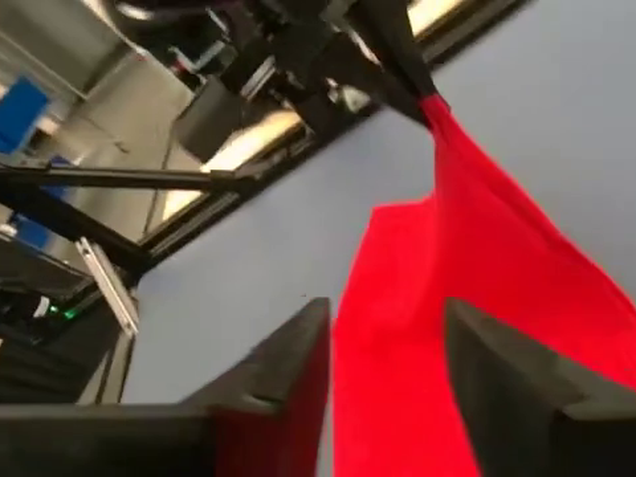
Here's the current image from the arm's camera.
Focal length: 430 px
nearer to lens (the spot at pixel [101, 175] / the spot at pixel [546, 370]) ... The spot at pixel [546, 370]
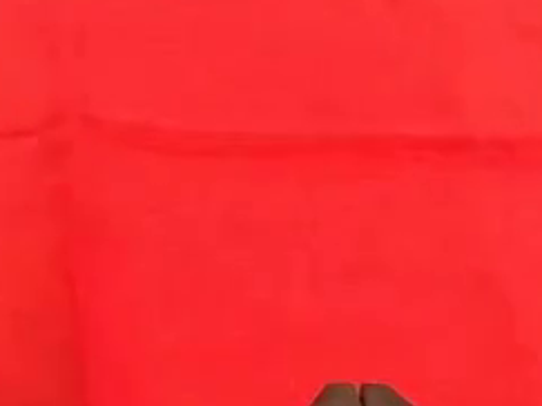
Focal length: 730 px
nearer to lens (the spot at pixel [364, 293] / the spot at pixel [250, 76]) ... The spot at pixel [364, 293]
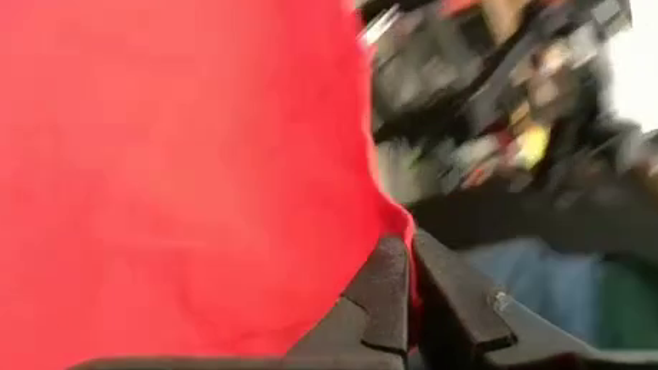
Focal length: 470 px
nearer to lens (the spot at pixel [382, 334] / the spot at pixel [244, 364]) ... The spot at pixel [244, 364]
